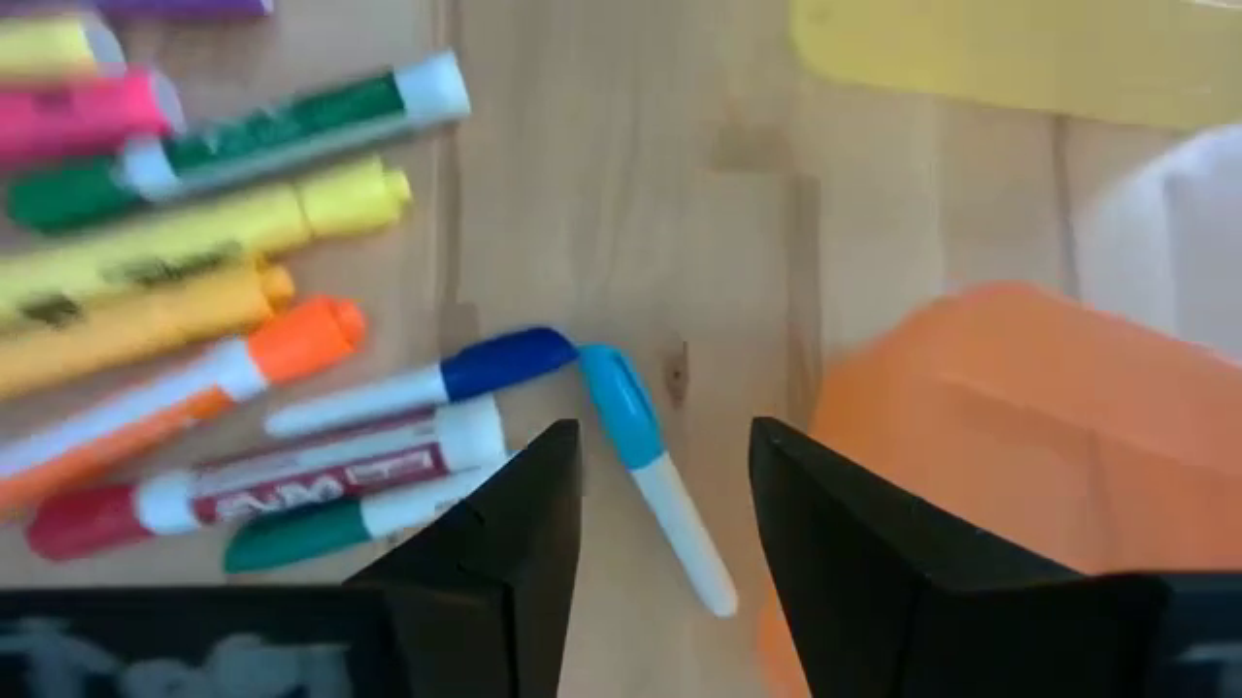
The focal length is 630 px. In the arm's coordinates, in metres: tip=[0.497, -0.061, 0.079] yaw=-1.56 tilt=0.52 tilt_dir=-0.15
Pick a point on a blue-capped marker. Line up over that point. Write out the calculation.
Blue-capped marker: pixel (618, 394)
Where the gripper would land: (633, 452)
Gap right in the image ≈ -0.004 m
Gap up in the image ≈ 0.017 m
Image right, in the arm's axes = (cos(yaw), sin(yaw)) = (cos(-1.56), sin(-1.56)) = (0.011, -1.000)
Image up, in the arm's axes = (-sin(yaw), cos(yaw)) = (1.000, 0.011)
Move = gap right × image right + gap up × image up = -0.004 × (0.011, -1.000) + 0.017 × (1.000, 0.011) = (0.017, 0.004) m
Target = tip + move = (0.497, -0.061) + (0.017, 0.004) = (0.514, -0.057) m
Distance to move = √(0.017² + 0.004²) = 0.017 m
Lined up already (within 0.02 m)? 0.017 < 0.02, so yes
